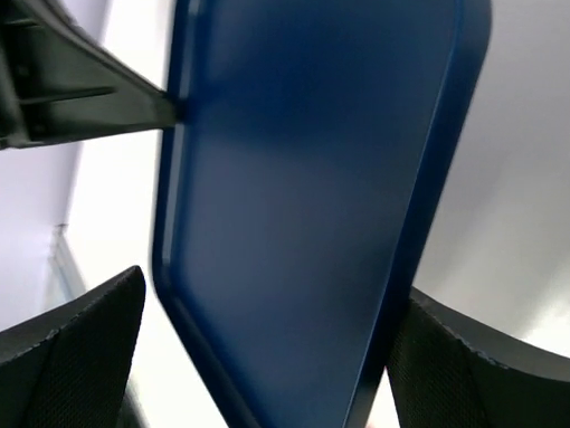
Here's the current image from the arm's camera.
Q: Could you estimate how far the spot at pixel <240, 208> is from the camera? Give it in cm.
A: Roughly 20.4 cm
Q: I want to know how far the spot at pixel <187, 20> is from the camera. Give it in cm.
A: Roughly 22.3 cm
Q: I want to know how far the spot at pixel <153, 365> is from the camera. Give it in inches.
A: Roughly 18.8 in
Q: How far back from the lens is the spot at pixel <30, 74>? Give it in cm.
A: Roughly 22.3 cm
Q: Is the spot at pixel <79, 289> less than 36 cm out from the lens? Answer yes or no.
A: No
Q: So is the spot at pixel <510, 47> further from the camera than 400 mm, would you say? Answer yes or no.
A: No
